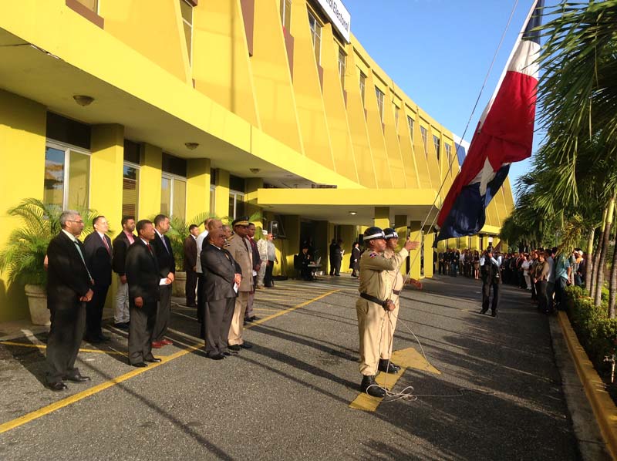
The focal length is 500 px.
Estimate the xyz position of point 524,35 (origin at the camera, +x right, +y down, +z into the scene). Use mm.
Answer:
(2243, -2019, 5145)

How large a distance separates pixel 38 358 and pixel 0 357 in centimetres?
47

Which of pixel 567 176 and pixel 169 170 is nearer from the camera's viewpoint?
pixel 567 176

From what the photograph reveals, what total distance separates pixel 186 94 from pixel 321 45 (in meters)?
17.3

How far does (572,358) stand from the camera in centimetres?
796

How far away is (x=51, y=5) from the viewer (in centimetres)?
696

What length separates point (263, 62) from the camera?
62.4 ft

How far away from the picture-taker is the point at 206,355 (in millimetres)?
6844

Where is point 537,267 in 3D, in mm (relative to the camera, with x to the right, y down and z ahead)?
(7581, 1215, 16453)

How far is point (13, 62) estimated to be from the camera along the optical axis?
23.9 feet

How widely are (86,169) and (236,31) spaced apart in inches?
286

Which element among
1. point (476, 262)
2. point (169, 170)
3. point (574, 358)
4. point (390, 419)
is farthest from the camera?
point (476, 262)

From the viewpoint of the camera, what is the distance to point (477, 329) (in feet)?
33.5

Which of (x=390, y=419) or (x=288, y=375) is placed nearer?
(x=390, y=419)

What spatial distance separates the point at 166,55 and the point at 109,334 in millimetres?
7122

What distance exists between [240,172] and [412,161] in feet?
82.7

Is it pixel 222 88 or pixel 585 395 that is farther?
pixel 222 88

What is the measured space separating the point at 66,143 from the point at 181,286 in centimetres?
438

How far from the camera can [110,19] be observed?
11.8 m

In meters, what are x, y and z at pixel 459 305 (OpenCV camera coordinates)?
(4.39, 2.19, 14.44)

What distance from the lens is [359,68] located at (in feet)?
104

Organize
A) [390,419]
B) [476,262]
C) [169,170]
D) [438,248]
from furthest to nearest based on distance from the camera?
[438,248] → [476,262] → [169,170] → [390,419]

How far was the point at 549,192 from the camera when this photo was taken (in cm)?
949
